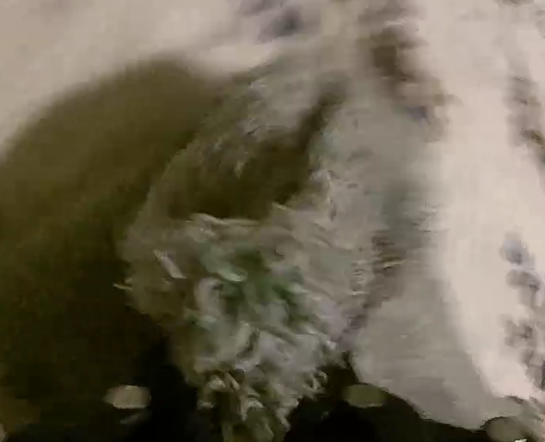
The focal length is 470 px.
How far does pixel (69, 142) lie from the point of view of this shot? (Unit: m) A rough figure will do. Digits only.
0.16

Find the distance between pixel (515, 281) and the camera. (Unit: m) A rough figure will do. Digits only.
0.43

Work out how far pixel (56, 327) is from the camera's viewpoint. (Unit: m) A rough figure will do. Digits only.
0.15

Quick check: how far is pixel (533, 113) from pixel (515, 281)? (Unit: m) A rough figure will do. Digits only.
0.32

Between pixel (59, 30) and pixel (189, 36), how much farther out is the latter? (Unit: m) A rough figure will do. Digits only.
0.04

